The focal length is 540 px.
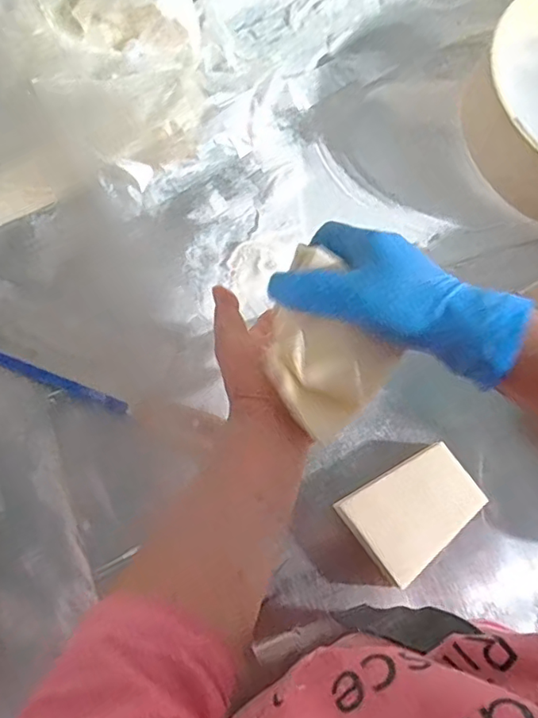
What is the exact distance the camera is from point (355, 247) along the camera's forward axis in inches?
13.97

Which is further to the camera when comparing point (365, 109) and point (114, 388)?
point (365, 109)

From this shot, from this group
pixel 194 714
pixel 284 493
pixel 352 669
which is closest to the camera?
pixel 352 669

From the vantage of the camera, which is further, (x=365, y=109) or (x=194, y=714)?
(x=365, y=109)

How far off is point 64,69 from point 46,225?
0.160 m

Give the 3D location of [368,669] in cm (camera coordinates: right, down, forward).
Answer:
(4.0, 12.4, 21.8)

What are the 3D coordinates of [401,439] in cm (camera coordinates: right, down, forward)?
(12.7, 7.7, 52.5)

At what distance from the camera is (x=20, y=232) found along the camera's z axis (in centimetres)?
57.2

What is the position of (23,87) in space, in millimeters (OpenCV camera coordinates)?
(-249, -275, 542)

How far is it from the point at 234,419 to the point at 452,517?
24.7cm

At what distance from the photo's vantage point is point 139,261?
0.570 metres

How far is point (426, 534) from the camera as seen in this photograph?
0.475 meters

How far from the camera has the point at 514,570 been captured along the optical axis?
505mm

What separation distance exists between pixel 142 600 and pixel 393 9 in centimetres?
72.2

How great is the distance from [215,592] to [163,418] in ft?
0.789

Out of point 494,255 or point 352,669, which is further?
point 494,255

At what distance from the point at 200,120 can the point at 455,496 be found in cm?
45.7

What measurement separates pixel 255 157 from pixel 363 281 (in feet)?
1.123

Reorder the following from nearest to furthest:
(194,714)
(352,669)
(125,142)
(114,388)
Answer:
(352,669) < (194,714) < (114,388) < (125,142)

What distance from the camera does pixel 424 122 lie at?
25.22 inches

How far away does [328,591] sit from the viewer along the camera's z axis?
0.486 m

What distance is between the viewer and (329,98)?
0.648 meters

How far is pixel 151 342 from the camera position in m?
0.533
